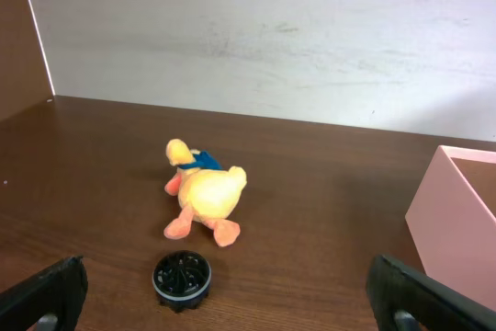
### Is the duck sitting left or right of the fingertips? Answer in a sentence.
It's left for the duck.

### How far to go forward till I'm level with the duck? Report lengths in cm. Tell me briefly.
Around 20.9 cm to go.

